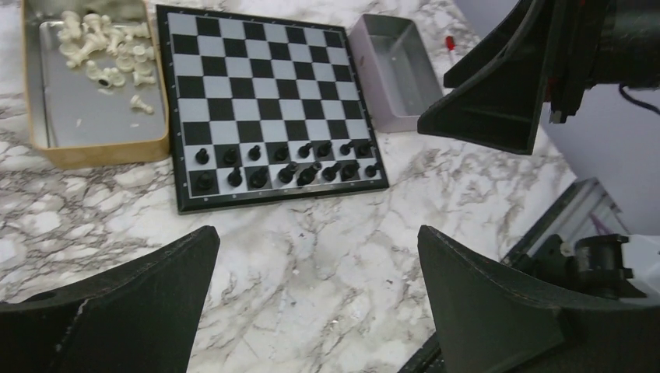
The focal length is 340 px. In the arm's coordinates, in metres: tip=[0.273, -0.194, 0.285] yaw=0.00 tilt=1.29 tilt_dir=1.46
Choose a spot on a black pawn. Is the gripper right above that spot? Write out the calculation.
Black pawn: at (202, 155)
Spot straight below the gripper: (233, 293)
Gap right in the image ≈ -0.055 m
Gap up in the image ≈ 0.148 m
Image right, in the arm's axes = (cos(yaw), sin(yaw)) = (cos(0.00), sin(0.00)) = (1.000, 0.000)
Image up, in the arm's axes = (-sin(yaw), cos(yaw)) = (0.000, 1.000)
Move = gap right * image right + gap up * image up = -0.055 * (1.000, 0.000) + 0.148 * (0.000, 1.000) = (-0.055, 0.148) m
Target = tip + move = (0.273, -0.194) + (-0.055, 0.148) = (0.218, -0.046) m
Length of the move = sqrt((-0.055)^2 + 0.148^2) = 0.158 m
Lined up (within 0.02 m)? 0.158 >= 0.02, so no
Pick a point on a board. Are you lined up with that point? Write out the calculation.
Board: at (265, 91)
Spot straight below the gripper: (233, 293)
Gap right in the image ≈ 0.009 m
Gap up in the image ≈ 0.263 m
Image right, in the arm's axes = (cos(yaw), sin(yaw)) = (cos(0.00), sin(0.00)) = (1.000, 0.000)
Image up, in the arm's axes = (-sin(yaw), cos(yaw)) = (0.000, 1.000)
Move = gap right * image right + gap up * image up = 0.009 * (1.000, 0.000) + 0.263 * (0.000, 1.000) = (0.009, 0.263) m
Target = tip + move = (0.273, -0.194) + (0.009, 0.263) = (0.282, 0.069) m
Length of the move = sqrt(0.009^2 + 0.263^2) = 0.263 m
Lined up (within 0.02 m)? 0.263 >= 0.02, so no
